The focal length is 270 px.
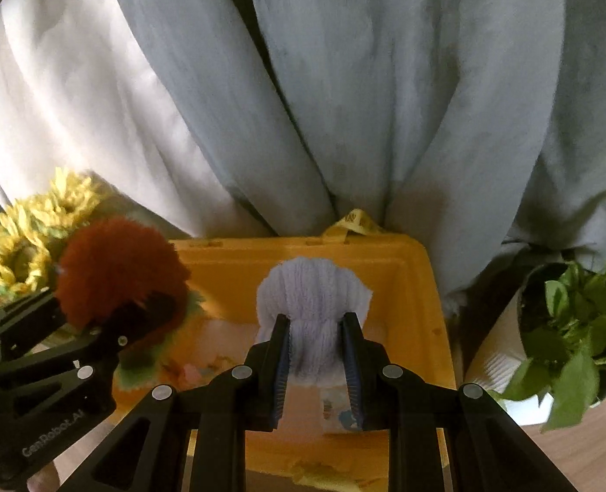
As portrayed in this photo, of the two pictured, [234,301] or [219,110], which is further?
[234,301]

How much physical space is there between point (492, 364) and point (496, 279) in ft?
0.509

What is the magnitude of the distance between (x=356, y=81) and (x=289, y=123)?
0.055 m

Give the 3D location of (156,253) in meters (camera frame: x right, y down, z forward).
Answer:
(-0.076, 0.003, 0.125)

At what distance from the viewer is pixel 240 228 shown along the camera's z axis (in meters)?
0.337

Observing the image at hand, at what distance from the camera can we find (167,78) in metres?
0.146

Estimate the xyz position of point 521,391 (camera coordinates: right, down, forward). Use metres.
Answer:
(0.123, 0.083, 0.097)

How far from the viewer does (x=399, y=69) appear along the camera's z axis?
157 mm

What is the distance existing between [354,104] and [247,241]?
0.513ft

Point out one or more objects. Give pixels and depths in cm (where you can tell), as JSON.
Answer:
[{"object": "potted plant", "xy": [594, 320]}, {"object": "white knit sock", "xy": [314, 299], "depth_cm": 11.6}]

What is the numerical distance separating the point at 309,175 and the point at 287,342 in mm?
141

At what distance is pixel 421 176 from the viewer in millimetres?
167

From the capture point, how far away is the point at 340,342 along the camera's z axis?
0.364ft

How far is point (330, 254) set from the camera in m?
0.238

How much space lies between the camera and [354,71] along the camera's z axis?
14.2 cm

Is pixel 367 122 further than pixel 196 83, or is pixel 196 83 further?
pixel 367 122

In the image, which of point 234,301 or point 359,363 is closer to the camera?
point 359,363

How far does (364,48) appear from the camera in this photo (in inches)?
5.17
